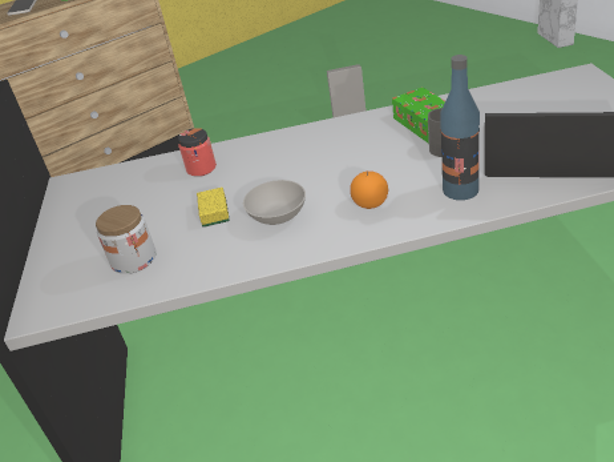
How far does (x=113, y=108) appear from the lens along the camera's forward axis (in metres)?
2.469

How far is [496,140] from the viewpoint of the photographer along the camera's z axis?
4.038 ft

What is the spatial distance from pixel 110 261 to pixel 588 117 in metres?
0.940

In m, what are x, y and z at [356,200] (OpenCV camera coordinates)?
(0.103, -0.063, 1.297)

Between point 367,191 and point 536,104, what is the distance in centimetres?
59.2

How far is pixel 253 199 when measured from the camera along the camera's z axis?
1364 millimetres

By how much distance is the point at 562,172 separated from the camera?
1293mm

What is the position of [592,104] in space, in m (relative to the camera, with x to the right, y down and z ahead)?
(0.713, -0.314, 1.523)

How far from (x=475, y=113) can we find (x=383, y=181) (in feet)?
0.755

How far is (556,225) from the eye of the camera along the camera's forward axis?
214.4cm

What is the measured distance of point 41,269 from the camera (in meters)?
1.331

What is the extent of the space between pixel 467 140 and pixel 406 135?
0.336m

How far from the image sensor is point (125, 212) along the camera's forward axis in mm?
1251

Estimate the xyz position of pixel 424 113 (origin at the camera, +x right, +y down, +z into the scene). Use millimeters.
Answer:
(280, -278, 1483)

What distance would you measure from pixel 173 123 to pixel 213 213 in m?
1.423

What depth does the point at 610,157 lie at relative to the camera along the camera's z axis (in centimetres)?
122.3

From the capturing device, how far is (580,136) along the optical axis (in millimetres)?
1178

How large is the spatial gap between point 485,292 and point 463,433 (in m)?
0.498
